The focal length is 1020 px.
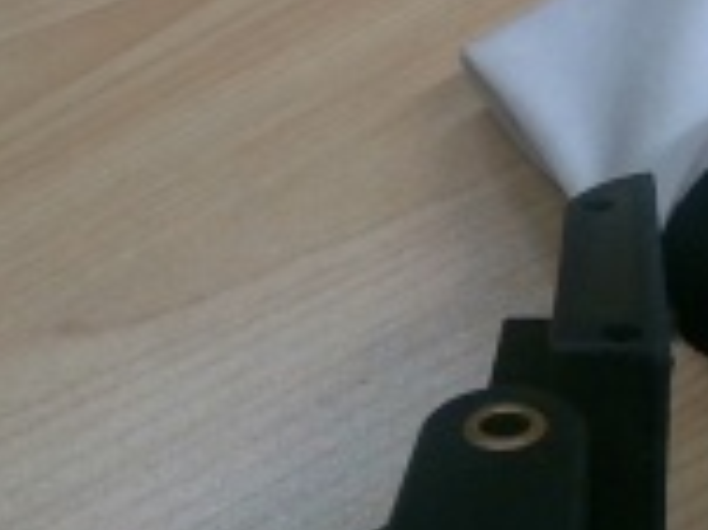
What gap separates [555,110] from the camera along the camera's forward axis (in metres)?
0.139

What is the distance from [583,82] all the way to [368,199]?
43 mm

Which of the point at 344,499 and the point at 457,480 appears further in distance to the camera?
the point at 344,499

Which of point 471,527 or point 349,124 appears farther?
point 349,124

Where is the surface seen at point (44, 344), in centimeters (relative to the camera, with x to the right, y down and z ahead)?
(-4.3, 1.1, 16.4)

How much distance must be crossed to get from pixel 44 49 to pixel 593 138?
0.105 meters

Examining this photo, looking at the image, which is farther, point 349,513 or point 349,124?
point 349,124

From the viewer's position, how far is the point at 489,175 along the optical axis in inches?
6.44

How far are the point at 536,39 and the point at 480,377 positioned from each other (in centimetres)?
5.0

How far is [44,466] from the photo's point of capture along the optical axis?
0.155 m

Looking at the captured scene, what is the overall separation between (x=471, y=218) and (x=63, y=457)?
0.066m

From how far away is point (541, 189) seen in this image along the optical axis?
0.161 metres

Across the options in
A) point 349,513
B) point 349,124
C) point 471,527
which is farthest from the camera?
point 349,124

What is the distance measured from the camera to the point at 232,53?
18.4cm

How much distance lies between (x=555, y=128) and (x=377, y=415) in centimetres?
4.7

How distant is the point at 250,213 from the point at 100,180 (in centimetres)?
2.6

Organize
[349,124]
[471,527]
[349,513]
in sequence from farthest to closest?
[349,124], [349,513], [471,527]

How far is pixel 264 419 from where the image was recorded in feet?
0.499

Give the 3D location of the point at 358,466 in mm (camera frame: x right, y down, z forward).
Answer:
(2, 27, 146)

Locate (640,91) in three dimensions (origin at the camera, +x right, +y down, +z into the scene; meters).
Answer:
(0.036, -0.022, 0.126)

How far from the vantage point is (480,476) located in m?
0.065

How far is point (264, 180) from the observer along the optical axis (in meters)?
0.171

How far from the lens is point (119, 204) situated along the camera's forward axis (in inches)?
6.85
